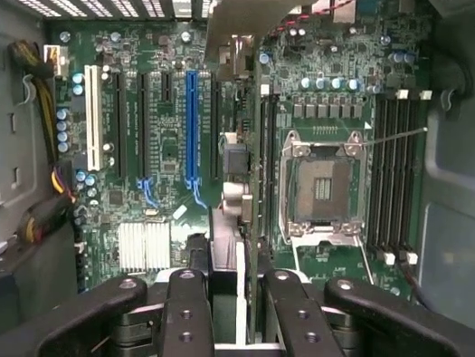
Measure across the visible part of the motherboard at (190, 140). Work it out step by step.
Real span ~ 31.8 cm
Edge pixels: (57, 138), (423, 146)
Span in pixels = sqrt((423 - 57)**2 + (146 - 138)**2) = 366 px
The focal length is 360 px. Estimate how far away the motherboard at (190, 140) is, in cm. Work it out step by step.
Depth = focal length * real span / span in pixels = 360 * 31.8 / 366 = 31.3 cm
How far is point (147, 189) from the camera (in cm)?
29.9
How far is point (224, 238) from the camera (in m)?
0.13
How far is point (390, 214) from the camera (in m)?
0.32
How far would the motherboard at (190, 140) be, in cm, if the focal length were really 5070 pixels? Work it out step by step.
Depth = focal length * real span / span in pixels = 5070 * 31.8 / 366 = 440.5 cm
